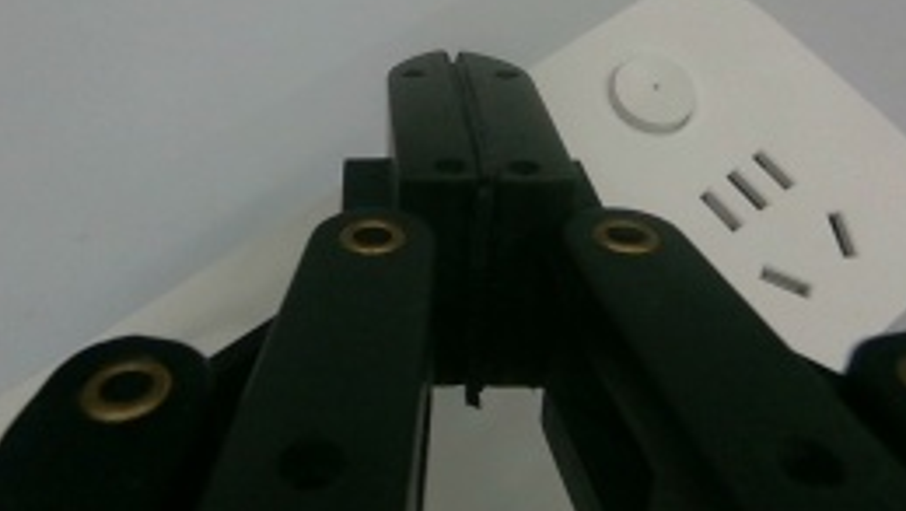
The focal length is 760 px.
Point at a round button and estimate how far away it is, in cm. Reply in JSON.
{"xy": [652, 96], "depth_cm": 13.3}
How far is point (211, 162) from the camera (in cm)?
16.1
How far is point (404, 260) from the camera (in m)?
0.074
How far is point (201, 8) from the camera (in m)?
0.180
